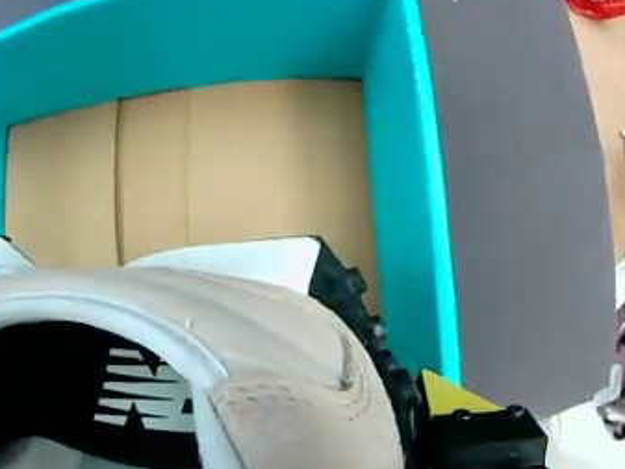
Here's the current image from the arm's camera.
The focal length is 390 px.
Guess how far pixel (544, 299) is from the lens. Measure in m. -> 0.302 m
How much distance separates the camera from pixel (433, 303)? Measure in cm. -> 17.1 cm
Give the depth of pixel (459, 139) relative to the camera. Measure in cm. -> 30.6 cm
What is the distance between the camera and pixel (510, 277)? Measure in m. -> 0.303 m
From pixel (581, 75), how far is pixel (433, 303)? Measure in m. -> 0.323 m
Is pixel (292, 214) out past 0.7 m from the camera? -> nope
